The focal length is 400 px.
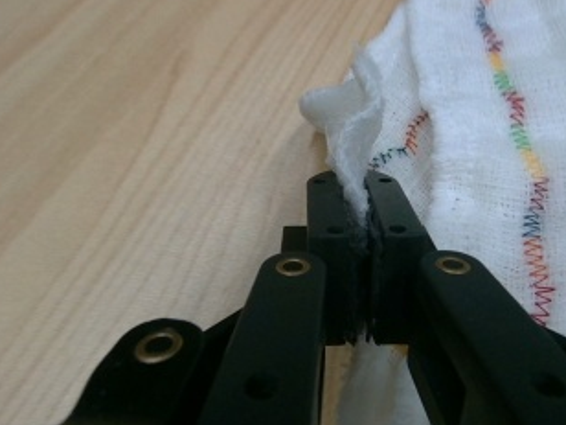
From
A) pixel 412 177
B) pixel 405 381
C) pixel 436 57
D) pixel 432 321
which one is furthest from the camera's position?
pixel 436 57

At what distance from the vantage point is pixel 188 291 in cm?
11.9

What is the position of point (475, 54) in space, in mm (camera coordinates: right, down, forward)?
(68, -56, 135)

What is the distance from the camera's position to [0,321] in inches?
4.84

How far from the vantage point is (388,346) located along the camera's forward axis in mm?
91

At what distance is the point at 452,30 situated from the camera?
0.469 feet

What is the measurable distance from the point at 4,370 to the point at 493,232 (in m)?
0.139

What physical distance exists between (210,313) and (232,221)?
2.8cm

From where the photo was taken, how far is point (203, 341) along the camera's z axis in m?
0.064

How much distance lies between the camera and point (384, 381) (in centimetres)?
8.9

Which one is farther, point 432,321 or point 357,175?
point 357,175

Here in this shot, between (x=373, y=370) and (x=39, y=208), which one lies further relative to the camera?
(x=39, y=208)

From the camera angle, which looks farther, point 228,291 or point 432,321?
point 228,291

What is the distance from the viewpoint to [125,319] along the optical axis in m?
0.118

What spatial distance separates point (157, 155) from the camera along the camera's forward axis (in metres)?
0.139

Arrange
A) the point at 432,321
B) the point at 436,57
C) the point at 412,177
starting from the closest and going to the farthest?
the point at 432,321
the point at 412,177
the point at 436,57

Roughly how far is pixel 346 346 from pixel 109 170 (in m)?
0.097

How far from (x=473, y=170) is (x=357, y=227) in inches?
1.62

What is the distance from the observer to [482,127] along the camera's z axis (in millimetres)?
116

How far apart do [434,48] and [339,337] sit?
108mm

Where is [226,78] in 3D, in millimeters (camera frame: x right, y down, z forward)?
(-20, -49, 148)

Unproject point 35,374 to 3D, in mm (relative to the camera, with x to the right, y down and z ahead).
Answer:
(-67, 45, 116)

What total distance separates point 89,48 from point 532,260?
17.0 centimetres
